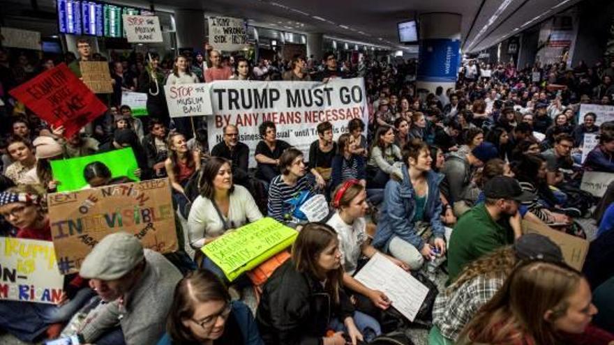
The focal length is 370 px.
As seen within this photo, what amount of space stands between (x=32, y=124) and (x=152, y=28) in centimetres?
282

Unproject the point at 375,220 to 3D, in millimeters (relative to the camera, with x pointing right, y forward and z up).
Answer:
(914, 4930, -647)

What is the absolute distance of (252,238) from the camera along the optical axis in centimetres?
305

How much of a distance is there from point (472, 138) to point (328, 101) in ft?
7.83

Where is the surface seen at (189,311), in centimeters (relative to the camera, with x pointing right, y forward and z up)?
(-54, 168, -64)

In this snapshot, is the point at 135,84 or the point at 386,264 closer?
the point at 386,264

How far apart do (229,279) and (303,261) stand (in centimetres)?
77

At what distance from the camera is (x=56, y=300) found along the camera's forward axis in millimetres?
2828

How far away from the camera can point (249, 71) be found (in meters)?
7.44

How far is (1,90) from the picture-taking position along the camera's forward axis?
6.37 m

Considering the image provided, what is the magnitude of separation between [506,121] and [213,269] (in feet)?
23.9

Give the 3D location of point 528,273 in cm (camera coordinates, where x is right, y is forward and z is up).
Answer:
(98, 162, -45)

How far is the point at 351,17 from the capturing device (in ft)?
56.6

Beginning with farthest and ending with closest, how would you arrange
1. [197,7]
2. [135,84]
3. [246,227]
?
[197,7] → [135,84] → [246,227]

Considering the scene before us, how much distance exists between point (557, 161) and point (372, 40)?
32072 millimetres

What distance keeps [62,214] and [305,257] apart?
6.04 feet

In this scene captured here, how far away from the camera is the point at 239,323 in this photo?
1.97 m

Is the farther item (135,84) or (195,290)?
(135,84)

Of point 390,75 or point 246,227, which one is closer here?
point 246,227

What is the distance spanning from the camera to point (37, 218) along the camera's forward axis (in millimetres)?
2852

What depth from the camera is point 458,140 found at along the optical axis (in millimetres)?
7539

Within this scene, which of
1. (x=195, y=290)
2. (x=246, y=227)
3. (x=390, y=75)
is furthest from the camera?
(x=390, y=75)

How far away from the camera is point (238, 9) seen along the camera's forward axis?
1627cm
